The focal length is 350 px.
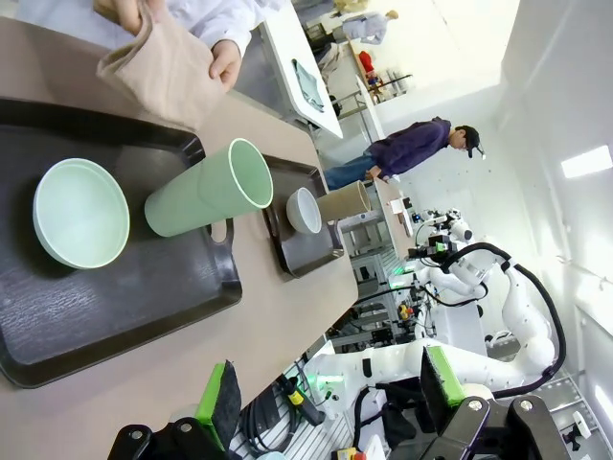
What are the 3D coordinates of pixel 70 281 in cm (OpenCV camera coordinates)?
(-25.8, 4.9, 32.8)

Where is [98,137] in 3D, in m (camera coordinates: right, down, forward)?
(-0.287, -0.141, 0.420)

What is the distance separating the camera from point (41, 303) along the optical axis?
28.3cm

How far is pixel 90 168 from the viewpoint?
349 millimetres

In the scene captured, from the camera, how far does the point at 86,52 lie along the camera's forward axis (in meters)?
0.414

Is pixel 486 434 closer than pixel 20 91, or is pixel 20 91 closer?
pixel 486 434

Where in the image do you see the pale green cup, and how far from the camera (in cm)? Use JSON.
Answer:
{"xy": [207, 196], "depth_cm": 40.9}

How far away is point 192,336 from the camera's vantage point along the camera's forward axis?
1.724 ft

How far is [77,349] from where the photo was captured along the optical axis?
1.026ft

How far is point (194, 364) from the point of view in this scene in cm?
51.2

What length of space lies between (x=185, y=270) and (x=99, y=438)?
1.011 ft

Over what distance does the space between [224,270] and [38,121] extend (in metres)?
0.421

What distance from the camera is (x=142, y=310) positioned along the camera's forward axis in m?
0.426

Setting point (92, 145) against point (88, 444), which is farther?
point (92, 145)

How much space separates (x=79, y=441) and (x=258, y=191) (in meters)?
0.385

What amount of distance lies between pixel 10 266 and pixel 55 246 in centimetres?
5.6

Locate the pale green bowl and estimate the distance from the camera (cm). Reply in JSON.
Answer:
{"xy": [81, 213], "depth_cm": 34.4}

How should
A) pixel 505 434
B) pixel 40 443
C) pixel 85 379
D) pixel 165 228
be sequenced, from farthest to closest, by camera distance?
pixel 165 228
pixel 85 379
pixel 40 443
pixel 505 434

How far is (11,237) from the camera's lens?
0.268 metres
